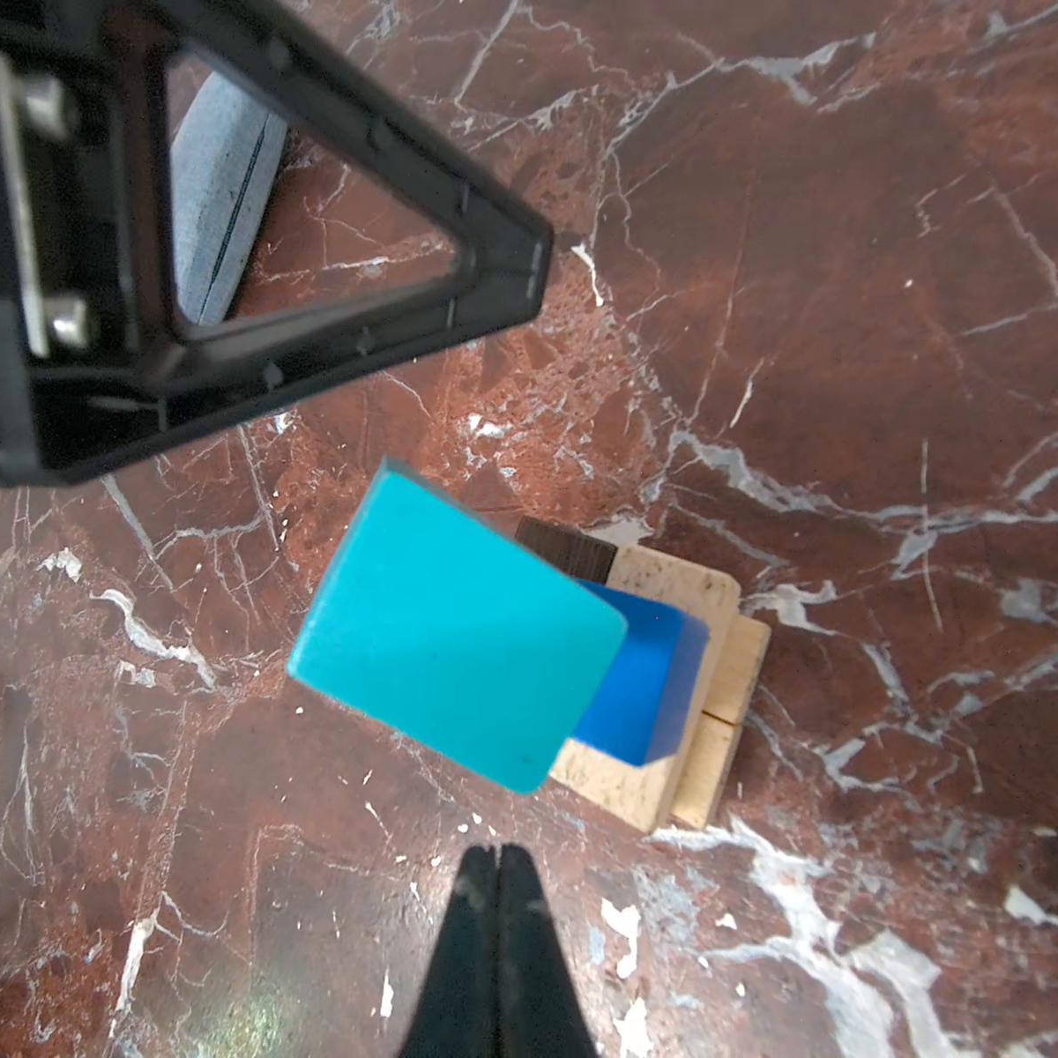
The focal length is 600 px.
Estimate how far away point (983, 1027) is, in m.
0.12
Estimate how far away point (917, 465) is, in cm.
14.9
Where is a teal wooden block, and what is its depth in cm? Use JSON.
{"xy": [449, 633], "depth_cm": 8.2}
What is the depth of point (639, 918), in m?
0.16
